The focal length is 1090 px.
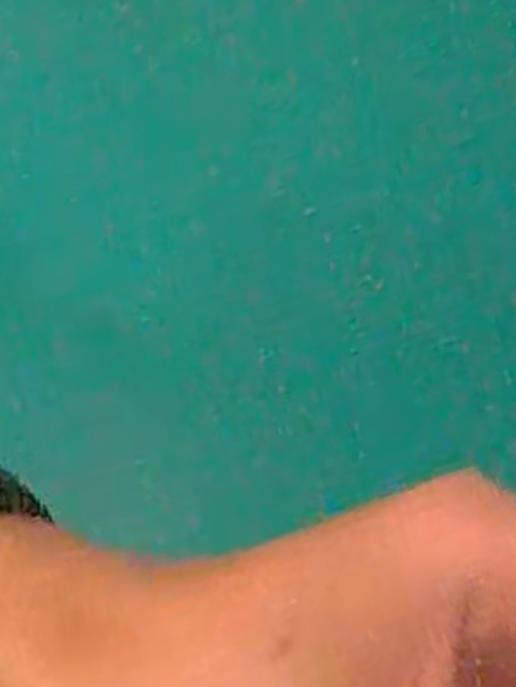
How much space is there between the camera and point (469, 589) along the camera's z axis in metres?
0.189

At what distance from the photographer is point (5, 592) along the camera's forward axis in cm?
22.2

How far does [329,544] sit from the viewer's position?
20.3 centimetres

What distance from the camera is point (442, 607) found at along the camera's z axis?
0.189 meters

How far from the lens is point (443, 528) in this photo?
195mm

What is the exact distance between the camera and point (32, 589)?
0.728ft

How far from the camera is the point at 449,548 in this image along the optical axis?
0.193 metres

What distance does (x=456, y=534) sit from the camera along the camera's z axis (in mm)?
194
